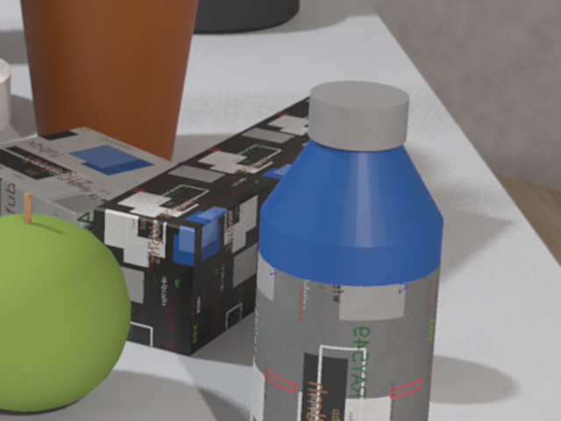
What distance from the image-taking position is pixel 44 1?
86.4 cm

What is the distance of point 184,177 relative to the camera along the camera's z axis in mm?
746

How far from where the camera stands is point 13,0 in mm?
1206

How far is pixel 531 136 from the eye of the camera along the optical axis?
3.618 metres

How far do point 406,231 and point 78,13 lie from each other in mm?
319

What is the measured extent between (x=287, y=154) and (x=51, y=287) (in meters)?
0.175

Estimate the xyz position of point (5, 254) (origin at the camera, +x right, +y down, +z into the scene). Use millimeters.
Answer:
(-89, 14, 632)

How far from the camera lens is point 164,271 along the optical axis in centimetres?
70.3

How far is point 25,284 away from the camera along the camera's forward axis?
0.626 metres

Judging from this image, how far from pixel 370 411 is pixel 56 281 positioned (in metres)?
0.112

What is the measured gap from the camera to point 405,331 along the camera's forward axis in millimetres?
590

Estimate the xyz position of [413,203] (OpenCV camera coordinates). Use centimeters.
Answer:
(4.0, -0.2, 58.5)

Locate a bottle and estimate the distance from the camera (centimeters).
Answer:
(348,269), 57.7 centimeters

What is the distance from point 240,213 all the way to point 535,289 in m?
0.138

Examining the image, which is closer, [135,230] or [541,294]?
[135,230]

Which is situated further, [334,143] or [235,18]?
[235,18]

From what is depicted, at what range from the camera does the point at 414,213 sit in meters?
0.584

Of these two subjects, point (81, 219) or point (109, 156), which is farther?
point (109, 156)
